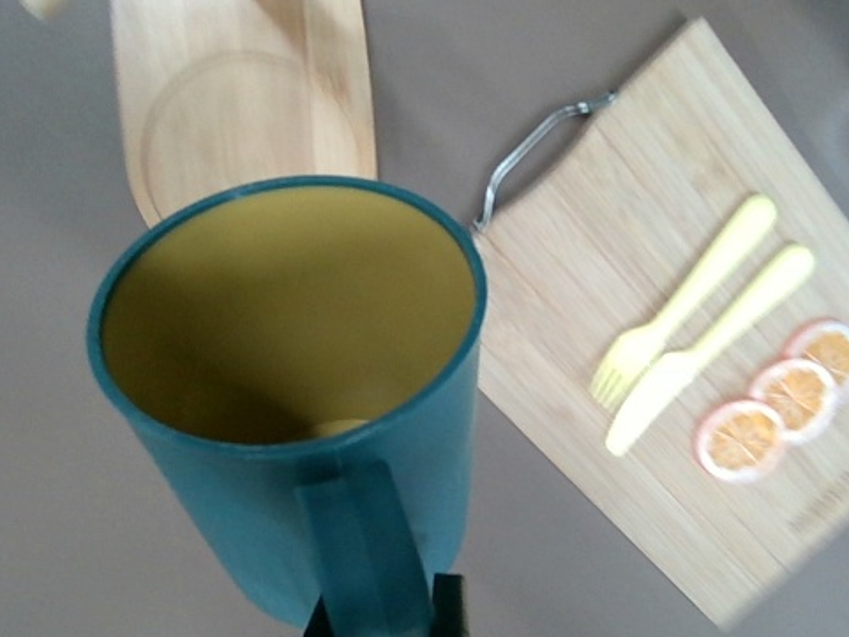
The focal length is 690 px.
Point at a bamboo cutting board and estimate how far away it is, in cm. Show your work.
Pixel: (590, 251)
Edges: (554, 461), (840, 212)
Span in the image = sqrt((840 - 554)^2 + (461 - 212)^2) = 379 px
Physical span: about 23.9 cm
Distance from the camera = focal length * physical span / span in the image = 690 * 23.9 / 379 = 43.5 cm
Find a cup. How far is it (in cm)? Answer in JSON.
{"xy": [283, 343], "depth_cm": 19.4}
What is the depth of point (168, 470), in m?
0.125
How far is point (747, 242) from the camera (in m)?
0.416
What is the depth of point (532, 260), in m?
0.409
